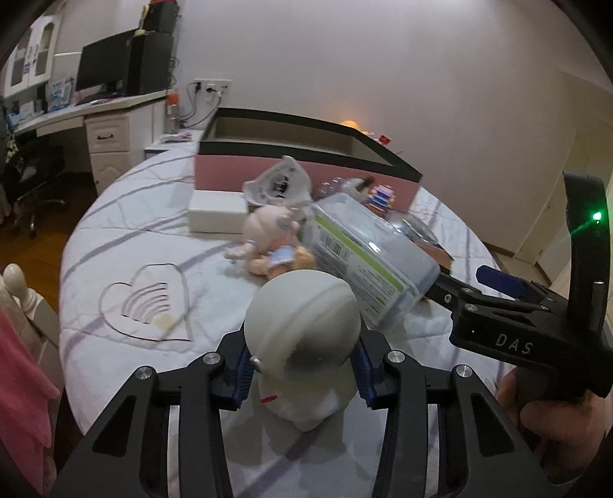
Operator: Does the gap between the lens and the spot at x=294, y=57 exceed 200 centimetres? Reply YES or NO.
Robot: NO
